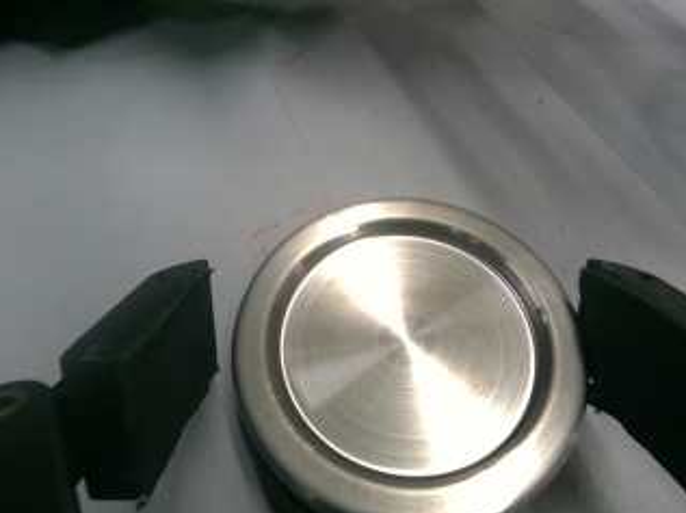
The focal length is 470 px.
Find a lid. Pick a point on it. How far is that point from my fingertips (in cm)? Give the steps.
Where the fingertips would meet: at (389, 286), depth ≈ 11.2 cm
Lid: at (407, 369), depth ≈ 8.3 cm
Ahead = object depth − fingertip depth = 8.3 − 11.2 = -2.9 cm
Right of the fingertips ≈ 0.1 cm
Down from the fingertips ≈ 1.3 cm
Straight-line distance = √(ahead² + right² + down²) = √((-2.9)² + 0.1² + 1.3²) = 3.2 cm
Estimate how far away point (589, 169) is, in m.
0.15
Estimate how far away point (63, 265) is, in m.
0.13
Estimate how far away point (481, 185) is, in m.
0.14
